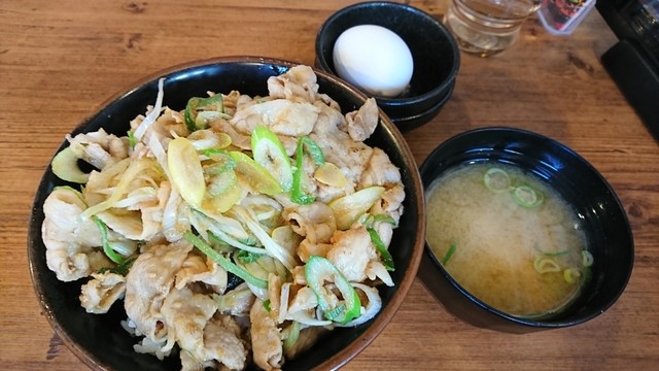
the miso soup width, estimated: 10 centimetres
length of the chopped green onion seen at (223, 261): 4 centimetres
3D dist the chopped green onion seen at (223, 261) to the bowl rim seen at (501, 313): 14 centimetres
